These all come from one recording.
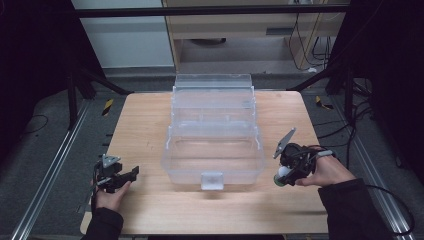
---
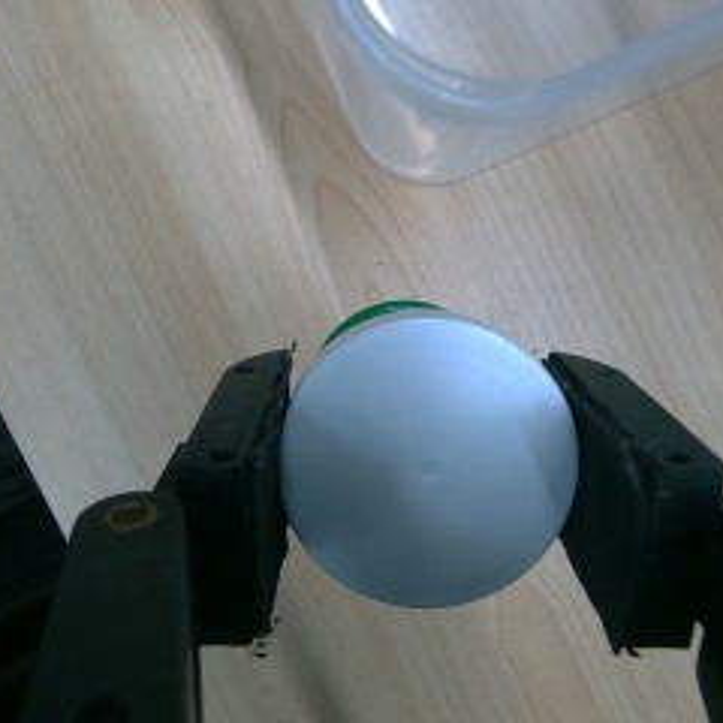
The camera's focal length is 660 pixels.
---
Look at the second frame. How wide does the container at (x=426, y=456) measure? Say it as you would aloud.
four centimetres

